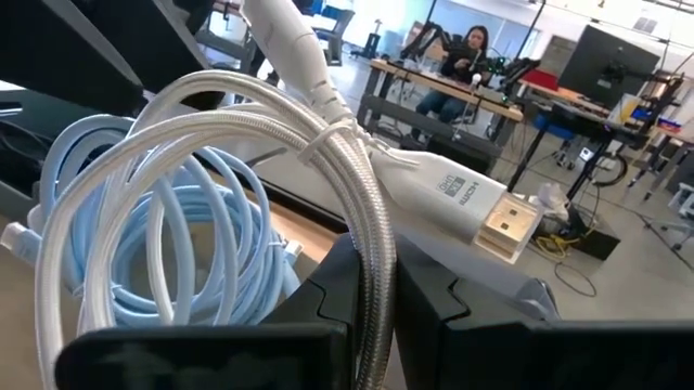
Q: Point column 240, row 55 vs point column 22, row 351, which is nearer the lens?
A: point column 22, row 351
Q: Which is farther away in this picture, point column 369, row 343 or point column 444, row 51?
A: point column 444, row 51
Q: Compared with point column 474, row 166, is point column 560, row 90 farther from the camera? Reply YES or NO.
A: YES
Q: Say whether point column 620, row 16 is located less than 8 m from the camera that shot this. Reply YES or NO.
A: YES
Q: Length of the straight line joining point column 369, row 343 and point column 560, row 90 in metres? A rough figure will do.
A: 3.7 m
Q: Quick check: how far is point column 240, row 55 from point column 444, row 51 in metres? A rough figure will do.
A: 1.8 m
